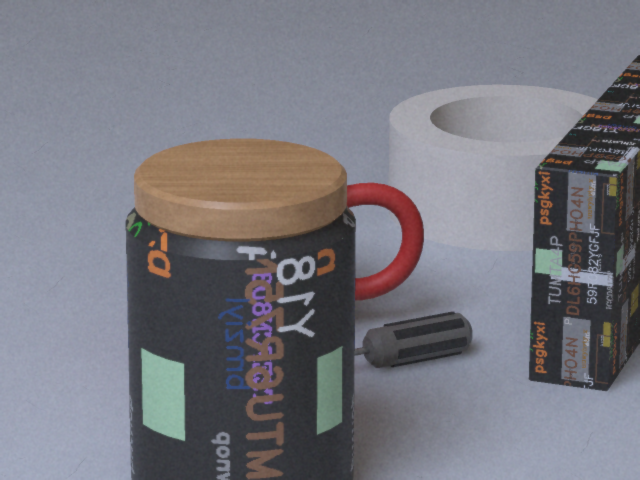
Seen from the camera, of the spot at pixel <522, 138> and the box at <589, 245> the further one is the spot at pixel <522, 138>.
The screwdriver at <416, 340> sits 119.5 cm from the camera.
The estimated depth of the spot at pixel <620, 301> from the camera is 117.7 cm.
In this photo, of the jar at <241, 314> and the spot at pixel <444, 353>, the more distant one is the spot at pixel <444, 353>.
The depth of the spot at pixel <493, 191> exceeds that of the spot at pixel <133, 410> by 26.9 cm.
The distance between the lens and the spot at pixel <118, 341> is 122.6 cm.
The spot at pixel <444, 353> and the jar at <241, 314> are 21.0 cm apart.
